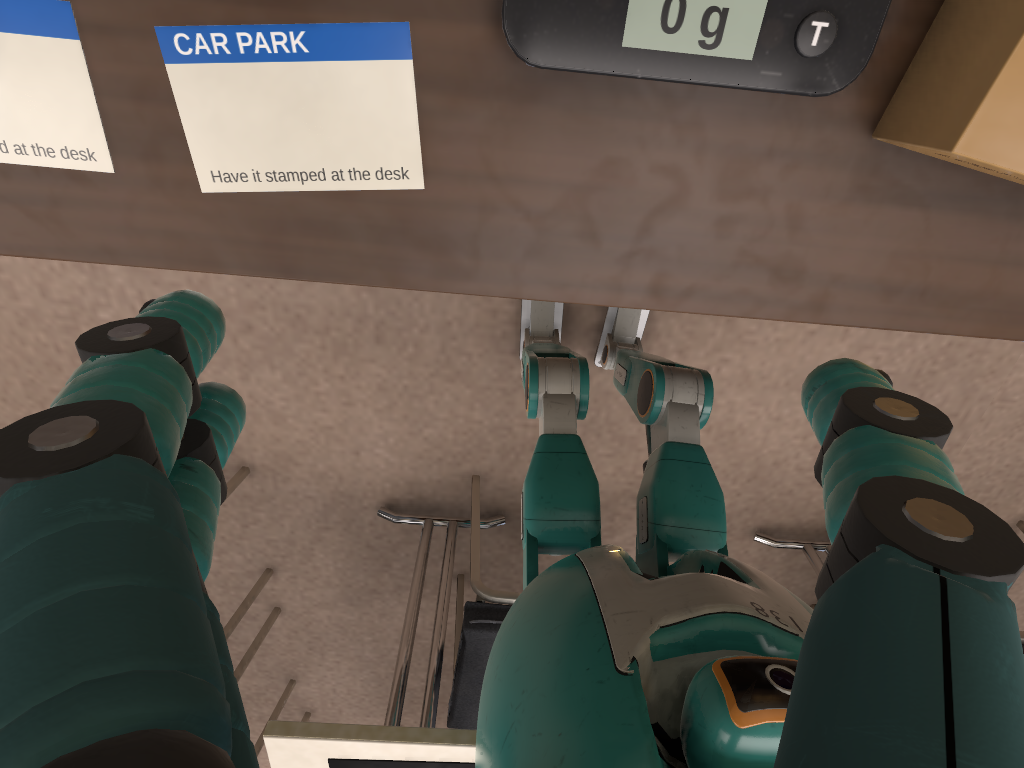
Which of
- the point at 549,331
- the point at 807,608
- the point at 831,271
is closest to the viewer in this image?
the point at 831,271

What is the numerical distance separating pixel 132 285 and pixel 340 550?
928 mm

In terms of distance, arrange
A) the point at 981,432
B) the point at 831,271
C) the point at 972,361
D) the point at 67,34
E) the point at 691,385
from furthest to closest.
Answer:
the point at 981,432
the point at 972,361
the point at 691,385
the point at 831,271
the point at 67,34

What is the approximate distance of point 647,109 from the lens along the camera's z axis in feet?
0.902

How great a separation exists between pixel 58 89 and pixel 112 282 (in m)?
1.214

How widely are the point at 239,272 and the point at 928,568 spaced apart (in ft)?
1.107

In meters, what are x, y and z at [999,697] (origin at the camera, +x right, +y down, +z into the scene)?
(0.048, 0.031, 0.054)

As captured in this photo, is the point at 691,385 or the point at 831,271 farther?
the point at 691,385

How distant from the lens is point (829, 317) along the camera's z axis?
1.088ft

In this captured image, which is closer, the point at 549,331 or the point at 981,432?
the point at 549,331

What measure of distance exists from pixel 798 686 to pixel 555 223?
0.271 m

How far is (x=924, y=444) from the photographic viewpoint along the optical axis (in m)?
0.093

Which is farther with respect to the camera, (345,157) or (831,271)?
(831,271)

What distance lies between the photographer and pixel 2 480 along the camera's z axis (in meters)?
0.062

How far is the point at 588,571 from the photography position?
1.807ft

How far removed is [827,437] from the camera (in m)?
0.111

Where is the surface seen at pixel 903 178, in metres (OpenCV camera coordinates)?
(0.209, -0.110, 0.291)

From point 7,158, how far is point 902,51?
1.491ft

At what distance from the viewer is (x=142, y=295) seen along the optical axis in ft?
4.181

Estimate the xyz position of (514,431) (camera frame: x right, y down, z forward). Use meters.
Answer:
(0.007, 0.128, 1.469)

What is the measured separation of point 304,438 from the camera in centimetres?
148.0

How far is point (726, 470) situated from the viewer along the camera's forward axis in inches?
60.51

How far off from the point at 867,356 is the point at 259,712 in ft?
8.024
